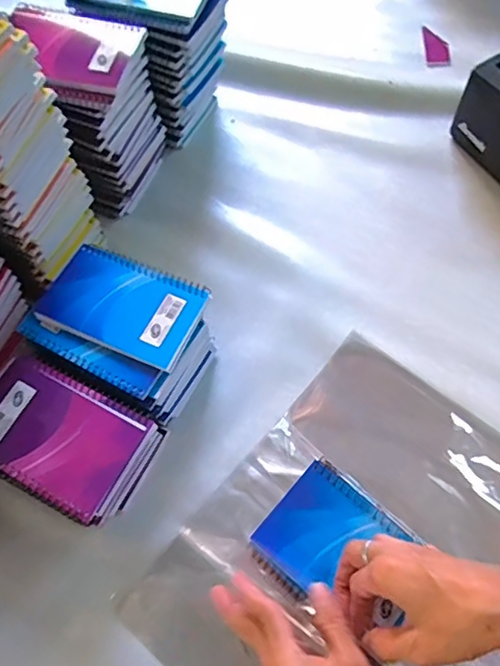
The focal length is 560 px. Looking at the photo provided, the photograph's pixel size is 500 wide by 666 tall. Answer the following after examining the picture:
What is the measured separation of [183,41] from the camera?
0.555 metres

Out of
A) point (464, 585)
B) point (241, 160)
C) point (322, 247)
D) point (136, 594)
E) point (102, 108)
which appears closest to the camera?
point (464, 585)

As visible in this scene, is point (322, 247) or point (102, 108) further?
point (322, 247)

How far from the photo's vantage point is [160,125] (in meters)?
0.625

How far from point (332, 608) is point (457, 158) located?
505 mm

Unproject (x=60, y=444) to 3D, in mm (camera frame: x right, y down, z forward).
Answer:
(-149, 88, 443)

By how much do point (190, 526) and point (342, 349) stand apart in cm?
21.8

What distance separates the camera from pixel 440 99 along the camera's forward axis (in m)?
0.678

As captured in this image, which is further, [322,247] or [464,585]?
[322,247]

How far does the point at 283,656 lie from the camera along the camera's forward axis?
1.163ft

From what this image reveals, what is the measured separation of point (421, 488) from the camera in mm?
490

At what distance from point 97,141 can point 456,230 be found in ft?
1.246

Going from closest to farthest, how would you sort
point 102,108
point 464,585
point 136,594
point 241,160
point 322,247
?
point 464,585
point 136,594
point 102,108
point 322,247
point 241,160

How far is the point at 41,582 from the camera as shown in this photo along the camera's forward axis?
0.467 meters

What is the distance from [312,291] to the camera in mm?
580

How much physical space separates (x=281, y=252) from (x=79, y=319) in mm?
226

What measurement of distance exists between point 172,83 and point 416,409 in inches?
16.25

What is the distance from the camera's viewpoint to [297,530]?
0.419m

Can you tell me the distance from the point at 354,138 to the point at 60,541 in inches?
21.32

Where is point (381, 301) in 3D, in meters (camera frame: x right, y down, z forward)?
(0.133, -0.031, 0.571)

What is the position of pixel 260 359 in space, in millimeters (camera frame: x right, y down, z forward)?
(10, 26, 553)

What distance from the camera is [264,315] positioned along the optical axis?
0.573 metres

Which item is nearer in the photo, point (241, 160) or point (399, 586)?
point (399, 586)
